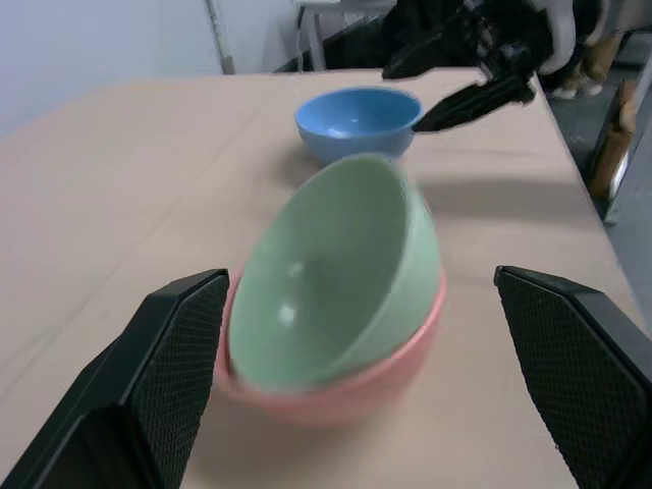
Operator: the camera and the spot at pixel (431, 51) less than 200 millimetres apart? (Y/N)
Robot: N
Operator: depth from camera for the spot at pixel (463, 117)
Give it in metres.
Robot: about 0.29 metres
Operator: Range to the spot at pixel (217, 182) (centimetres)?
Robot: about 45 centimetres
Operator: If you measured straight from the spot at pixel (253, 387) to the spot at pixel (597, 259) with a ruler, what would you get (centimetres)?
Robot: about 27 centimetres
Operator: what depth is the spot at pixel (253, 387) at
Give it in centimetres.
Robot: about 18 centimetres
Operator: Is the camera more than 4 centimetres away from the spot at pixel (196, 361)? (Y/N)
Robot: Y
